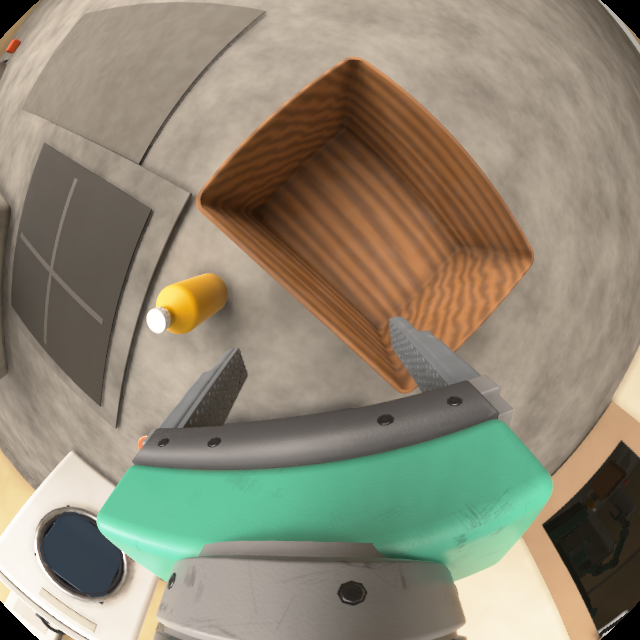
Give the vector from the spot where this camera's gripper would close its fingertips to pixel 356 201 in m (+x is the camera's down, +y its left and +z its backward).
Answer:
(-0.261, -0.077, -0.294)

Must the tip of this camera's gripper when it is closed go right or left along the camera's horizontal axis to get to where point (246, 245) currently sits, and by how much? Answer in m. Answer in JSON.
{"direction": "left", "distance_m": 0.090}

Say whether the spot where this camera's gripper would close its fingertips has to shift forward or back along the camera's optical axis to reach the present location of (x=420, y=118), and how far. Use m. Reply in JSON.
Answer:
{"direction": "forward", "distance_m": 0.080}

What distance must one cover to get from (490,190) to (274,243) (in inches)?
14.09

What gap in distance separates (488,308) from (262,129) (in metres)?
0.408

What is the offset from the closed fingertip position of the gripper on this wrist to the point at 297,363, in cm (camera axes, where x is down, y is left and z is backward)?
(8.1, 4.9, -40.9)

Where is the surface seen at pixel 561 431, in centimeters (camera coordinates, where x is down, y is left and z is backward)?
(50.7, -109.7, -71.5)

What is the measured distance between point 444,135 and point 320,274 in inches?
13.71

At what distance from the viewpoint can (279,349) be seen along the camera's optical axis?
1.914 feet

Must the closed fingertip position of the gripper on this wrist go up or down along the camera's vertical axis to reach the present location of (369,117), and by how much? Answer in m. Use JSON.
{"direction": "up", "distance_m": 0.373}

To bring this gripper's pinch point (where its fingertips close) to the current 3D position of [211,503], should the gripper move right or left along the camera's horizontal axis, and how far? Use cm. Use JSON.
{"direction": "left", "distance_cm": 2.1}

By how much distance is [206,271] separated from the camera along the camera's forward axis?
1.738ft

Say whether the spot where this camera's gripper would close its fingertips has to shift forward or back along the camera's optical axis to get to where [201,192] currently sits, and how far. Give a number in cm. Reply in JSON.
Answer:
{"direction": "forward", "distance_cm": 9.7}

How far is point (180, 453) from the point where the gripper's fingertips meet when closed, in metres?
0.130

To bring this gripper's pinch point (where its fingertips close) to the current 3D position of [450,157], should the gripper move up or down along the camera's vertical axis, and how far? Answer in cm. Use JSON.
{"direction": "up", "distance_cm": 26.1}

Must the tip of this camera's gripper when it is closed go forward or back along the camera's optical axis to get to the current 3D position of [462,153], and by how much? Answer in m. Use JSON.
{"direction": "forward", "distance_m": 0.080}

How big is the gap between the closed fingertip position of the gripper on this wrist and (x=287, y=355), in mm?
414

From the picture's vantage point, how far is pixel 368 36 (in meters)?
0.346

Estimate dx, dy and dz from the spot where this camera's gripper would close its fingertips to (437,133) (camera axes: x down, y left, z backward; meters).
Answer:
(-0.283, -0.168, -0.083)

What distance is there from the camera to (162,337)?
577 mm
